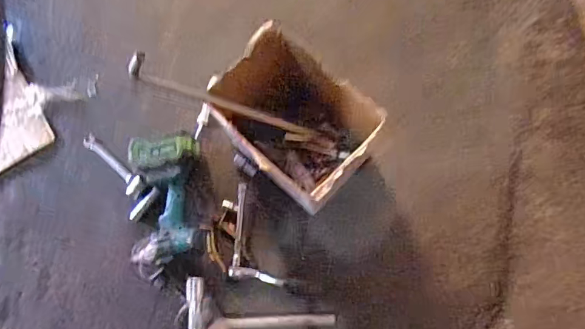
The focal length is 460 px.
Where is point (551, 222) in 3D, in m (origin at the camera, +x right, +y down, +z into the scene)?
(0.592, 0.132, 1.039)

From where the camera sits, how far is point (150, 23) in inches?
44.64

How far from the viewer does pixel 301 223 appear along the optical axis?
0.976 meters

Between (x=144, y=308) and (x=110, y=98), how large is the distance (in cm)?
48.3

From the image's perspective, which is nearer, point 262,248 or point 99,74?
point 262,248

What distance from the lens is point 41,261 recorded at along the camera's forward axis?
104.8 centimetres

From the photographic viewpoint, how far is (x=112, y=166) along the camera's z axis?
1.030 m

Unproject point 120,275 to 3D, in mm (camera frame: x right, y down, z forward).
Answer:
(-380, 246, 1005)

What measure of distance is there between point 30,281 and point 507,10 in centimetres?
127.7

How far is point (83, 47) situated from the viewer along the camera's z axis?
1121mm

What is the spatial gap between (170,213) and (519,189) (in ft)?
2.571

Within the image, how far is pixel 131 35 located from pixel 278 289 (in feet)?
2.289

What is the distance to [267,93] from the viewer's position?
2.742 feet

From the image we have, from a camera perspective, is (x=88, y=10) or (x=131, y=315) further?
(x=88, y=10)

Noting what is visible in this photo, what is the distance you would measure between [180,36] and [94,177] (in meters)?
0.420

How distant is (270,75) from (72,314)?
0.705 meters

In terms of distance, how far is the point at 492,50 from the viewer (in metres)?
1.111

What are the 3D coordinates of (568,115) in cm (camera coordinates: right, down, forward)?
(64.8, -11.5, 106.8)

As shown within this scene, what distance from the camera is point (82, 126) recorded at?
3.439 ft

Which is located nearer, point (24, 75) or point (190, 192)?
point (190, 192)

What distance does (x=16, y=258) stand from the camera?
1.047 meters
